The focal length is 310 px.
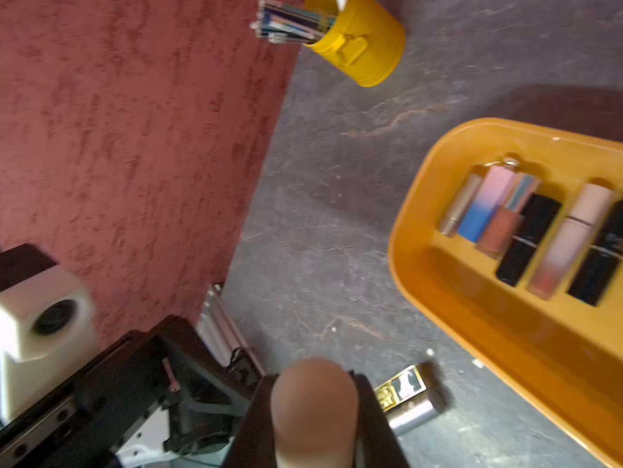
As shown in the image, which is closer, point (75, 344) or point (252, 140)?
point (75, 344)

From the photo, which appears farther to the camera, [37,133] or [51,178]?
[51,178]

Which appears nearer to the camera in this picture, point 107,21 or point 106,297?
point 107,21

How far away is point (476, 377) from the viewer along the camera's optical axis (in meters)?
0.301

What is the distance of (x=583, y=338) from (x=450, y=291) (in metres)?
0.105

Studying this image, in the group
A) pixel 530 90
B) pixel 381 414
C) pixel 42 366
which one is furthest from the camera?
pixel 530 90

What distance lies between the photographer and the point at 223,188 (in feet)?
2.299

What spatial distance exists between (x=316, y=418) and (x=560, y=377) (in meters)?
0.270

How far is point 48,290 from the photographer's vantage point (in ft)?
0.492

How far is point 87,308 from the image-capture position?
16.8 cm

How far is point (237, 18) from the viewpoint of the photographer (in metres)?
0.587

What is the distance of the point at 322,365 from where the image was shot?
2.98 inches

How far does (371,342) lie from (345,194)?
0.197 metres

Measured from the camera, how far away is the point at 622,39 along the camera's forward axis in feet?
0.808

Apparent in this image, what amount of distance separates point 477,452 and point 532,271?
163 millimetres

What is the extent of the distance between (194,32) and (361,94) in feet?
1.116

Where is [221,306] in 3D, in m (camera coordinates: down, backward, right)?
(0.151, -0.708, -0.202)

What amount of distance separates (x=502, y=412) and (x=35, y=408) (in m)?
0.344

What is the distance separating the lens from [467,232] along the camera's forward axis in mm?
300

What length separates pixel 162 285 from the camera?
0.701 metres

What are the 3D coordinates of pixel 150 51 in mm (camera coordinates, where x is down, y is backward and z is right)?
(-300, -530, -283)

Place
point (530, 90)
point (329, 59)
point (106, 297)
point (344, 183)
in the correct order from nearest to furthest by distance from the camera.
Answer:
point (530, 90)
point (329, 59)
point (344, 183)
point (106, 297)

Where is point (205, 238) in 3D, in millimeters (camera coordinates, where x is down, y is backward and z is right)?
(8, -719, -245)
